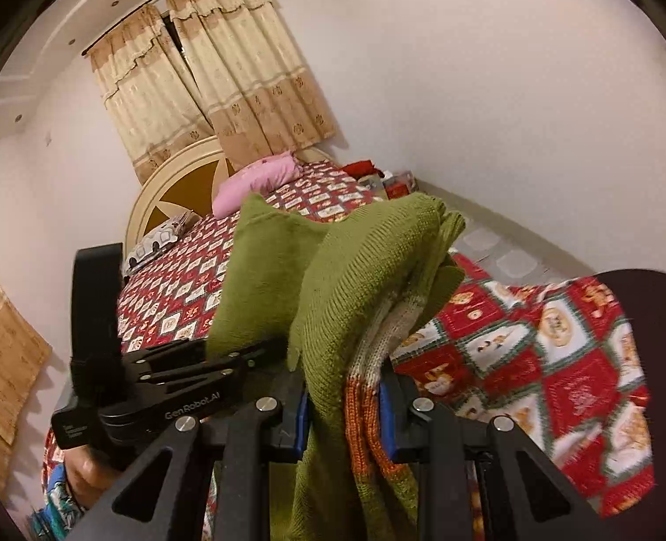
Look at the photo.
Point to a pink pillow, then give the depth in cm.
column 255, row 182, 139 cm
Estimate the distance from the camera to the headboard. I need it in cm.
About 170 cm
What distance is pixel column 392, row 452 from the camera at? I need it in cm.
About 6 cm
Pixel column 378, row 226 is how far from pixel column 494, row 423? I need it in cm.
About 8 cm
